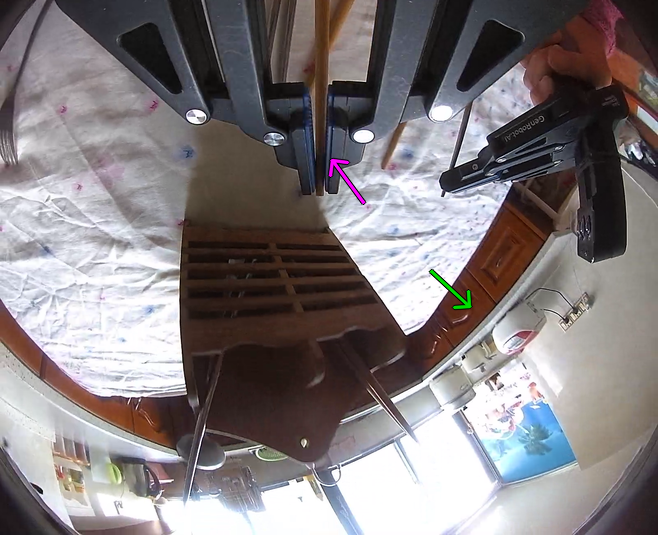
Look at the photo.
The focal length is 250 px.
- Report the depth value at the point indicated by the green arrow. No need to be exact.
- ~107 cm
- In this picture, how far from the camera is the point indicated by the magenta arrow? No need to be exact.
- ~9 cm
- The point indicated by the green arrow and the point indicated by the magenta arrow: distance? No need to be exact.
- ~124 cm
